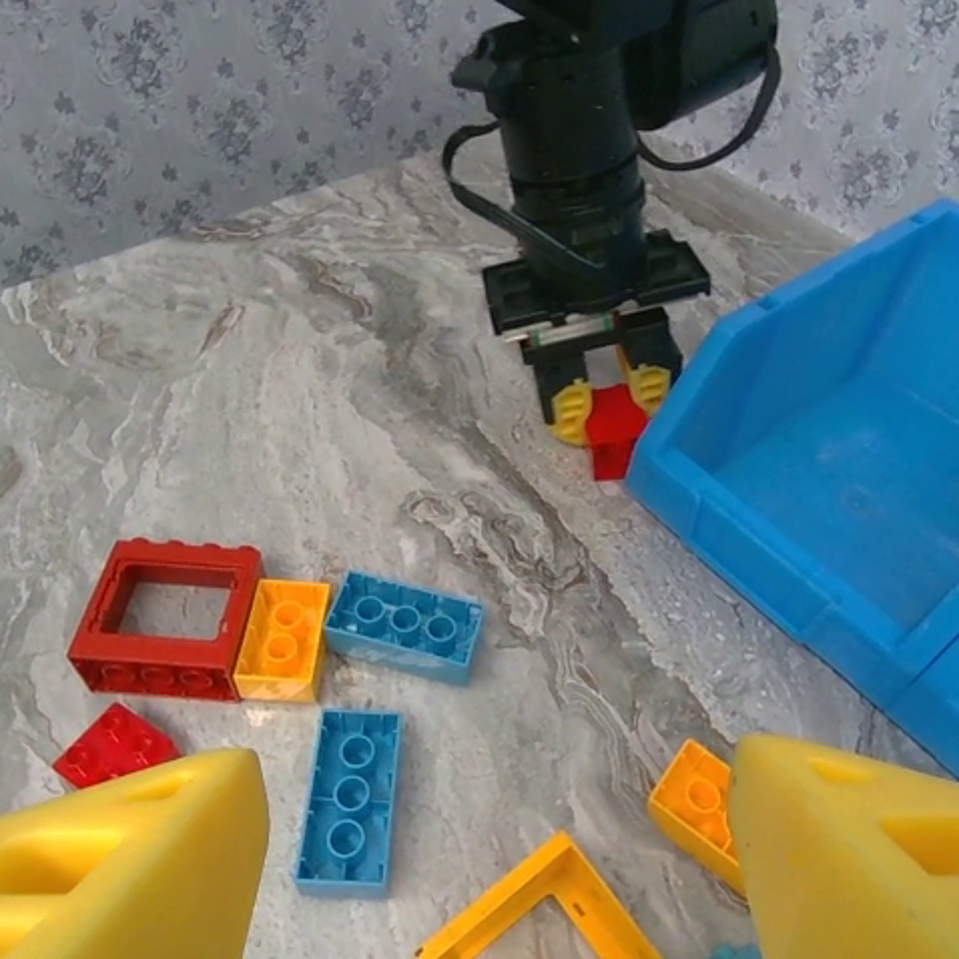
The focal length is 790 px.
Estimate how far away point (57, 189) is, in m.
0.54
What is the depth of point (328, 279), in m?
0.53
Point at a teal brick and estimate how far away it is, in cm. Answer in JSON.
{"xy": [350, 799], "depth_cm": 29.1}
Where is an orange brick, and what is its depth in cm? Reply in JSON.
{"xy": [705, 799], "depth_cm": 29.7}
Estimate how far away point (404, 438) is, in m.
0.44
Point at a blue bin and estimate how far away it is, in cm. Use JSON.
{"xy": [747, 524], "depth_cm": 34.2}
